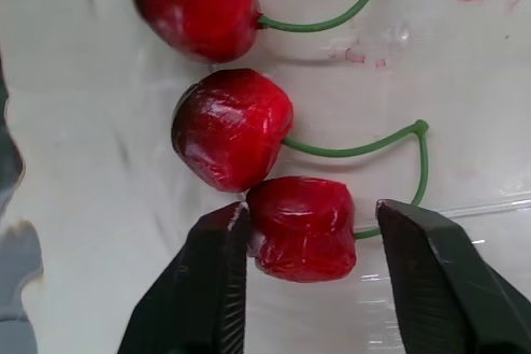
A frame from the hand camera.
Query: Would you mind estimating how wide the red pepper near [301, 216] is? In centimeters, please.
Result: 2.4
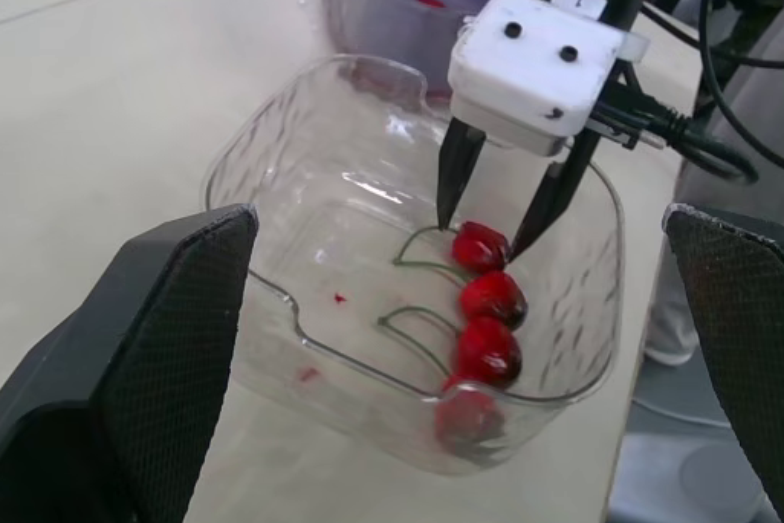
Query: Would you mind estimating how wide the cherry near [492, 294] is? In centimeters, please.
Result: 2.9
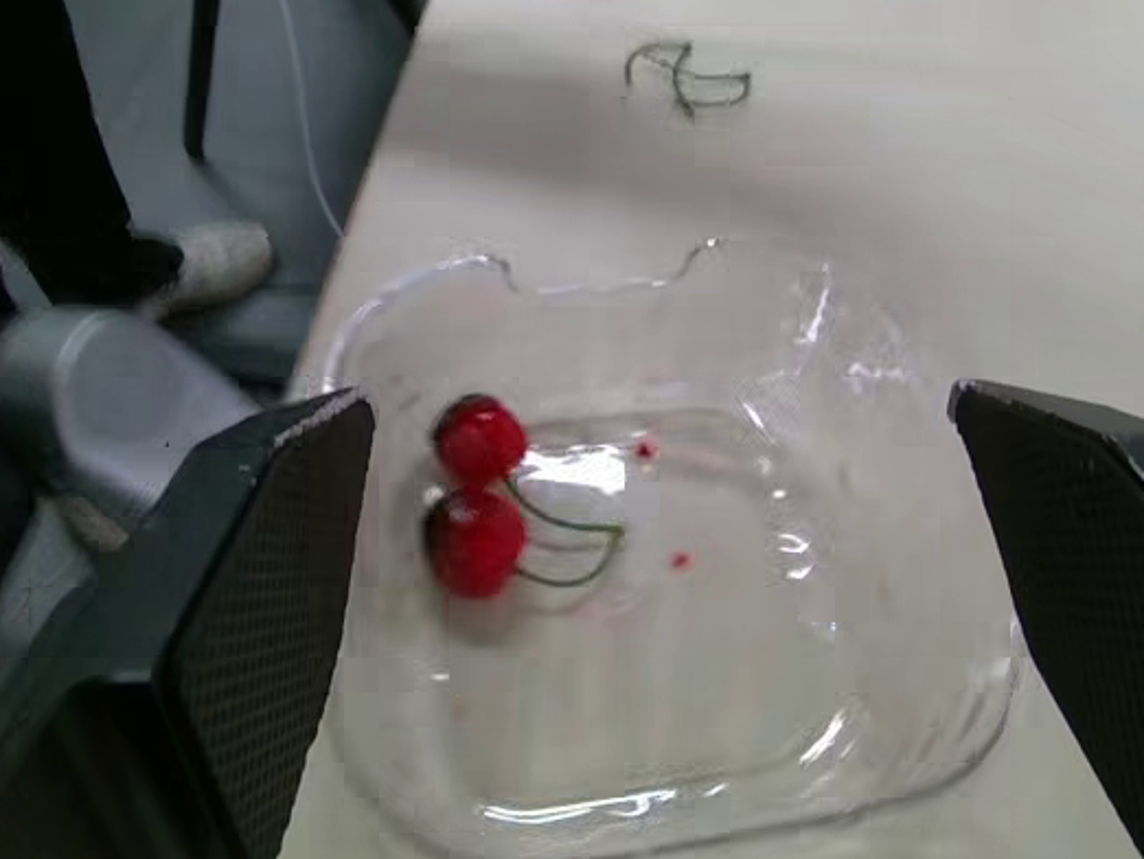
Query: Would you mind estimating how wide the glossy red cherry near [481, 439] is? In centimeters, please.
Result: 2.5
